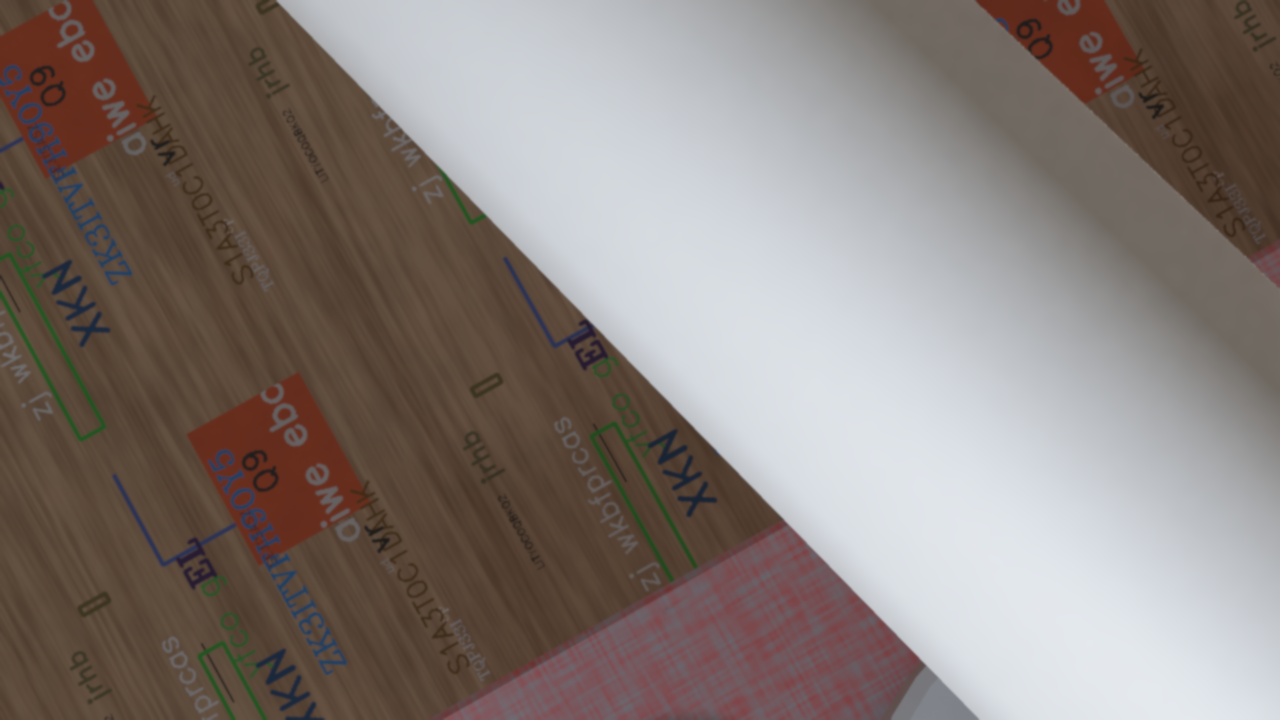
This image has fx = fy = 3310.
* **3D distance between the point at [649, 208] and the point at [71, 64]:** 1.300m
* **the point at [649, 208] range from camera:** 0.481m
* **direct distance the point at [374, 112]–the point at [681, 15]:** 1.268m
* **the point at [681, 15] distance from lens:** 0.480m
